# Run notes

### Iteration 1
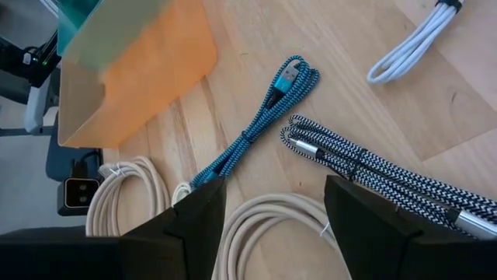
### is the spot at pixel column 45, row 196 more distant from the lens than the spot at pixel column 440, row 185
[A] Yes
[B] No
[A]

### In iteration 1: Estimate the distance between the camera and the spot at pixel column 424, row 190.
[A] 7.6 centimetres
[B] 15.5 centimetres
[B]

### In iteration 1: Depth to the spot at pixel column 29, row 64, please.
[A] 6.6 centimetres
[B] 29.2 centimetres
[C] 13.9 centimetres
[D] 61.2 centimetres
[D]


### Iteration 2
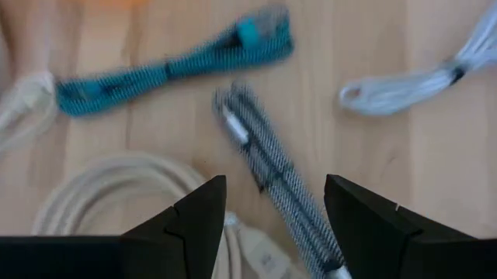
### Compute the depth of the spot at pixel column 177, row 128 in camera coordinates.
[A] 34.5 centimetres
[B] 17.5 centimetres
[B]

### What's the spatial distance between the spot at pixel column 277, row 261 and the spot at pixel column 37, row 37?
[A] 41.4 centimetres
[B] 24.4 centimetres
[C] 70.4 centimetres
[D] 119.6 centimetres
[B]

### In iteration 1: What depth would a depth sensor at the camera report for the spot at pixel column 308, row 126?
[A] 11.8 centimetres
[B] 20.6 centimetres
[B]

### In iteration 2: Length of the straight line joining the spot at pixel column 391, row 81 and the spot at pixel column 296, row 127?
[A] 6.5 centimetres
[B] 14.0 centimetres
[A]


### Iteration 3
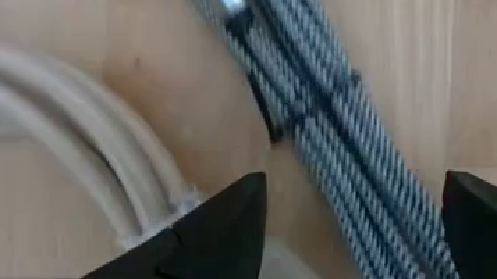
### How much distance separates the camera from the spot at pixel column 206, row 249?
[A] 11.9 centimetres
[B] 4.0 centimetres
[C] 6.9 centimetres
[C]

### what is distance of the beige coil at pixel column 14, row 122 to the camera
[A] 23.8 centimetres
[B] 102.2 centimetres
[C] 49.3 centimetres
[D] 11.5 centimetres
[D]

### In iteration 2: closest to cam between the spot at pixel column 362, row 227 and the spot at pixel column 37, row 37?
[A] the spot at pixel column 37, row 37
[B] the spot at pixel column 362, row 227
[B]


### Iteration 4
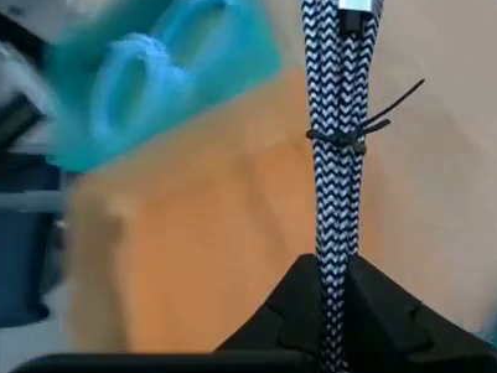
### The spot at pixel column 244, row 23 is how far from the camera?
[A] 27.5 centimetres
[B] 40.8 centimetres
[B]

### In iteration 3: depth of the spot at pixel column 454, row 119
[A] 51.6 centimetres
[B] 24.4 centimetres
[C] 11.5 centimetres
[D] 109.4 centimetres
[C]

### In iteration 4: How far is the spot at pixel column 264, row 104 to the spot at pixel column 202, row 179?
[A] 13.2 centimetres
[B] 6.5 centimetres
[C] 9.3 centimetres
[C]

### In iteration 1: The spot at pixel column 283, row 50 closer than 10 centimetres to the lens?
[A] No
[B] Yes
[A]

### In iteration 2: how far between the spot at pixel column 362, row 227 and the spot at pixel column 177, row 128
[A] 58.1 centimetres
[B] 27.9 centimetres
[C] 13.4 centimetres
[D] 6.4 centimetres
[C]

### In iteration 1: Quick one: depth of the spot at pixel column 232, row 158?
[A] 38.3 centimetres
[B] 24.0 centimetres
[B]

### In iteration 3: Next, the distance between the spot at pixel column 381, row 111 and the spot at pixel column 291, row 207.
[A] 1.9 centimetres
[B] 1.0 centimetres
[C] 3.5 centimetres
[C]

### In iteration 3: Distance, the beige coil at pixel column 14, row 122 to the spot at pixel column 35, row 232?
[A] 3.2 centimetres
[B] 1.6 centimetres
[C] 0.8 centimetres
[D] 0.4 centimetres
[A]

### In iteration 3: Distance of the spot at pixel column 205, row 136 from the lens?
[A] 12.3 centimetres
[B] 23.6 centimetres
[A]

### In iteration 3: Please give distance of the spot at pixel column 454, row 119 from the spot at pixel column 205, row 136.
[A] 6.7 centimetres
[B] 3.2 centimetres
[A]

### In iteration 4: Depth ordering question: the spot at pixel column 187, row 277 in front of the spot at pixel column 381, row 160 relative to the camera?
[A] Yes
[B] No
[B]

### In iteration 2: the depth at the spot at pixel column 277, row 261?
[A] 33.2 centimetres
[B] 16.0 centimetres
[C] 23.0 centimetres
[B]

